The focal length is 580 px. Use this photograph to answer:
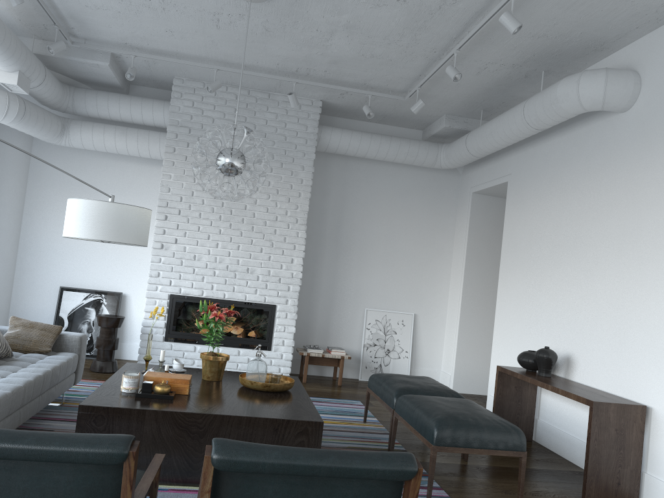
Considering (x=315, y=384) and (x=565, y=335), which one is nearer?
(x=565, y=335)

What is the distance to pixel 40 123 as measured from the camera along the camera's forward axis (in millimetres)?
5818

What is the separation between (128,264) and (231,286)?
1.36 meters

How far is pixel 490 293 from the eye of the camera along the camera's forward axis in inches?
278

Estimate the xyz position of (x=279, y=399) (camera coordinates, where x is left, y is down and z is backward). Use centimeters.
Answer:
(34, 96, -365)

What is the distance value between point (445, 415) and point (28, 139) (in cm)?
561

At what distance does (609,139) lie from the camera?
447 cm

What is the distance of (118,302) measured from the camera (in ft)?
21.8

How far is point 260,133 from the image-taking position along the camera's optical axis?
6457 millimetres

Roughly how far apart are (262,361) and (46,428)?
148cm

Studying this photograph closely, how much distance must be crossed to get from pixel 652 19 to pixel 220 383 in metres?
3.89

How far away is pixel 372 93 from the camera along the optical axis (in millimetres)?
5961

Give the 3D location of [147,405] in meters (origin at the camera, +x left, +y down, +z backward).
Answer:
(1.01, 0.86, -3.14)

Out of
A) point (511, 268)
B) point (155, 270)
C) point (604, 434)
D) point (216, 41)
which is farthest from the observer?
point (155, 270)

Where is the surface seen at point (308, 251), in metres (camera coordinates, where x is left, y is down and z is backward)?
(0.29, 0.03, -7.10)

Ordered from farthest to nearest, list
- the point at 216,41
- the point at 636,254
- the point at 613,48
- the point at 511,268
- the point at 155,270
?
the point at 155,270
the point at 511,268
the point at 216,41
the point at 613,48
the point at 636,254

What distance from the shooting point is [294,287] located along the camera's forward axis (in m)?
6.46

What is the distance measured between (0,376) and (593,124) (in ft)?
15.4

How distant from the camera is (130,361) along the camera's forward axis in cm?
662

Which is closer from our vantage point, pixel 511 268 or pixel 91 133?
pixel 511 268

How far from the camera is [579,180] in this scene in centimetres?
482

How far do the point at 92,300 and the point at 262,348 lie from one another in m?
2.05

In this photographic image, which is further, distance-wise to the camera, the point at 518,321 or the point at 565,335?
the point at 518,321
